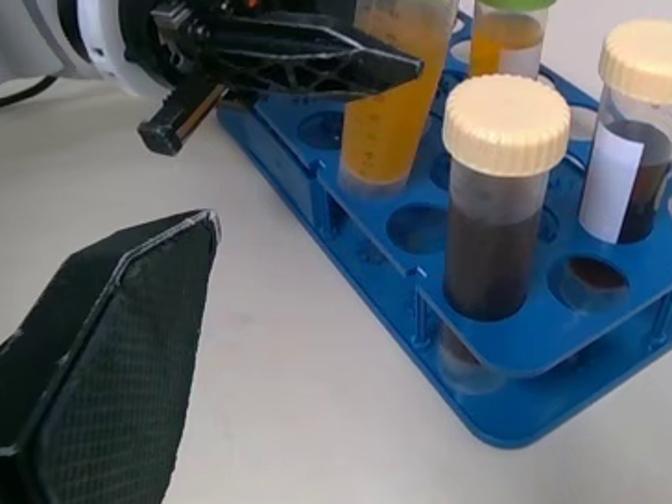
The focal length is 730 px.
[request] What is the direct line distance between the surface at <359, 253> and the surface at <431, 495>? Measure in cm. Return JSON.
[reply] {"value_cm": 10.5}
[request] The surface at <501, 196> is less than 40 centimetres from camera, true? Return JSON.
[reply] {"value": true}
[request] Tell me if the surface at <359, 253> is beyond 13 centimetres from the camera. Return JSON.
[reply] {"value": true}
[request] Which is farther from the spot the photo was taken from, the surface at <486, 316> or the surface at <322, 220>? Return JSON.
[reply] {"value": "surface at <322, 220>"}
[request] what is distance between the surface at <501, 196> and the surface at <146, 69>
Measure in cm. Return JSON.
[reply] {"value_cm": 14.0}
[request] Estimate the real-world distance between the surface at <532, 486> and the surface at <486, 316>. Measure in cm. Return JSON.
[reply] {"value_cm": 5.9}
